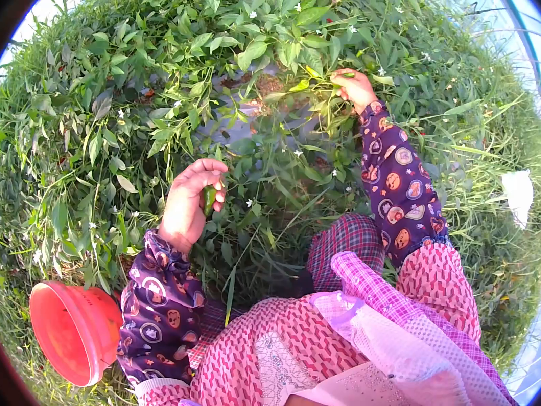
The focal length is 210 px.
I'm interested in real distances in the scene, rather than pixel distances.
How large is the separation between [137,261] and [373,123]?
452mm

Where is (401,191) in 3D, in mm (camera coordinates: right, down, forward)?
(219, -19, 300)

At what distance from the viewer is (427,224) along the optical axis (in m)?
0.23

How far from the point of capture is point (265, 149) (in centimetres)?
46.8

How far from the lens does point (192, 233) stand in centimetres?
28.5

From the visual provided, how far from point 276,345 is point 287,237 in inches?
16.38

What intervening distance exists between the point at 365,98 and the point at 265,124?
0.32 metres

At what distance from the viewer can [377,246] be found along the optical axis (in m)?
0.32

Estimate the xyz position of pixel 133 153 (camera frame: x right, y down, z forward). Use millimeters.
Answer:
(-344, -120, 424)

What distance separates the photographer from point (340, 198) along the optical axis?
59.3cm

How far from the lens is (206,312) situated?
0.37m

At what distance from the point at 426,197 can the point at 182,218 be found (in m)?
0.37

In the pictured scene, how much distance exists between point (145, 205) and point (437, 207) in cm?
59.2

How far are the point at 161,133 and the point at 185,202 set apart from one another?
0.21 metres

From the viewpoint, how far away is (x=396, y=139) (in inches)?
12.62

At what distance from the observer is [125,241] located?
0.36 meters

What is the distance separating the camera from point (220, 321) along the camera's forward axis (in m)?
0.38

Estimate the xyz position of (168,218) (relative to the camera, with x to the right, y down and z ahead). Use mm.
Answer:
(-141, 22, 261)
